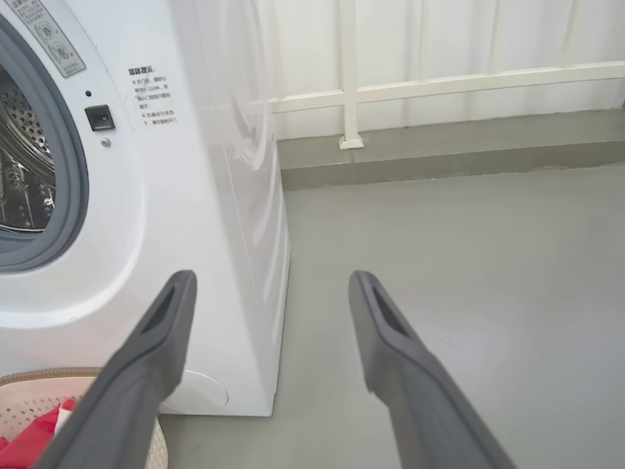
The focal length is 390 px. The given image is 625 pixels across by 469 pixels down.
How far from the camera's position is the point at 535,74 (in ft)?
4.07

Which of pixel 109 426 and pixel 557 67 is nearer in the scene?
pixel 109 426

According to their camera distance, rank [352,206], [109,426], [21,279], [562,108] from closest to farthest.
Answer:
[109,426]
[21,279]
[352,206]
[562,108]

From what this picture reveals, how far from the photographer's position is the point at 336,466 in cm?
52.7

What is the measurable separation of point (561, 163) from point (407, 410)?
136.0 cm

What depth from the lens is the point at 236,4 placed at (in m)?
0.48

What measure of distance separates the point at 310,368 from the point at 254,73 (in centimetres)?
49.2

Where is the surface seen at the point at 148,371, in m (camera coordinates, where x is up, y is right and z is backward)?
(-0.027, -0.032, -0.070)

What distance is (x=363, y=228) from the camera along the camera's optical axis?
104.9 centimetres

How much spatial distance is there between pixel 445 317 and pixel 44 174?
0.84 metres

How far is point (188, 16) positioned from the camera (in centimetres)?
31.1

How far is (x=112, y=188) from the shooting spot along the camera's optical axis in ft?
1.23

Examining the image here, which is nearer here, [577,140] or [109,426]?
[109,426]

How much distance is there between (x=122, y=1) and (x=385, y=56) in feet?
3.66

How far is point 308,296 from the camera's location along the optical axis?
832mm

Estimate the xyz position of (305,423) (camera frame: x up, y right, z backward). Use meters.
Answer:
(-0.292, -0.012, -0.583)

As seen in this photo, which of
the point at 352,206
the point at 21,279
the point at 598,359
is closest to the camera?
the point at 21,279

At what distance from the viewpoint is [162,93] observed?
309 mm

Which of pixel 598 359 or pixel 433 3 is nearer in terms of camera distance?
pixel 598 359

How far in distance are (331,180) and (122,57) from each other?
0.99m

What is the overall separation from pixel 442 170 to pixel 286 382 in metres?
0.85

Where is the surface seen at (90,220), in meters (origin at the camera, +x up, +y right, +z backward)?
(0.016, -0.245, -0.399)

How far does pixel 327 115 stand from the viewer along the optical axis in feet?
4.51
